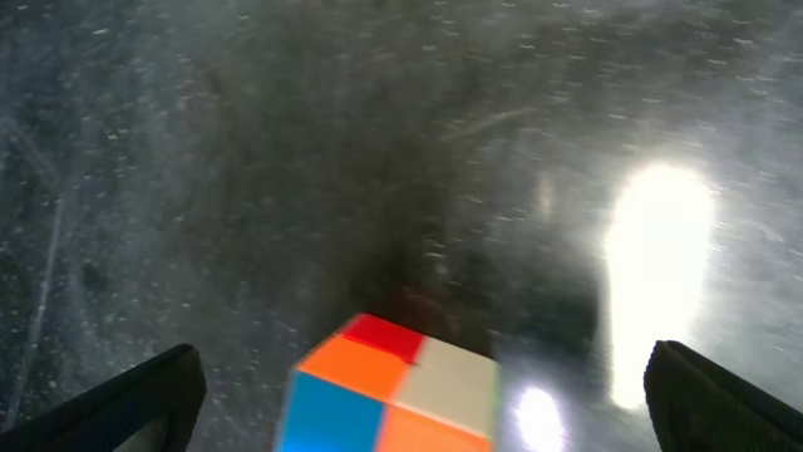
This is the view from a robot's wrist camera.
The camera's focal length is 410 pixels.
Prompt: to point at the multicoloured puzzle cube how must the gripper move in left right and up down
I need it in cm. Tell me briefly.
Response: 0.2 cm left and 1.1 cm down, then it's aligned.

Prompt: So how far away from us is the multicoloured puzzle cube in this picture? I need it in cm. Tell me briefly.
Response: That's 10.6 cm.

